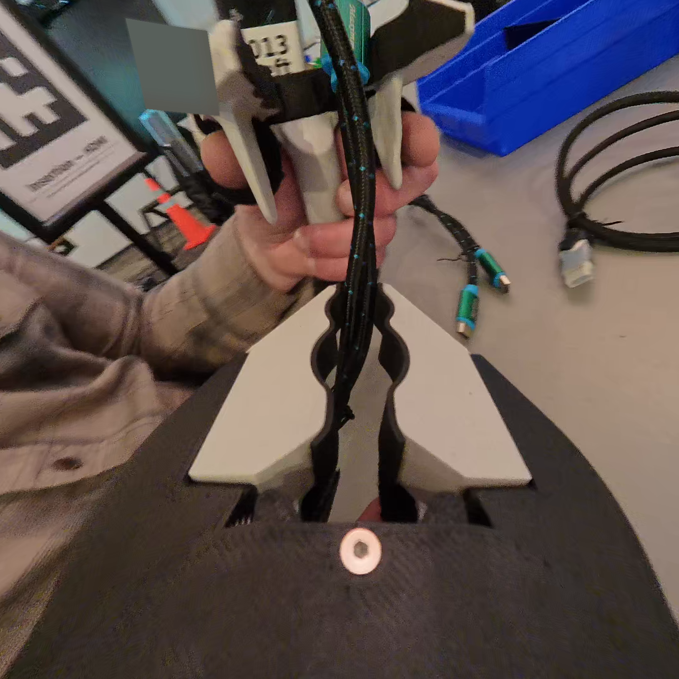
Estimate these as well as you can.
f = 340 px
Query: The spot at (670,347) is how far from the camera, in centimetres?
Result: 17.8
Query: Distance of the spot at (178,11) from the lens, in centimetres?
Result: 366.3
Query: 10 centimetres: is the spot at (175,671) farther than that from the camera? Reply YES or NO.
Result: NO
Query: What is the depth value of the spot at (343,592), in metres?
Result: 0.048
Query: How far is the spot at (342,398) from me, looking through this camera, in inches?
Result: 5.5
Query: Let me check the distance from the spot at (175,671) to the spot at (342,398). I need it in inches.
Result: 3.9
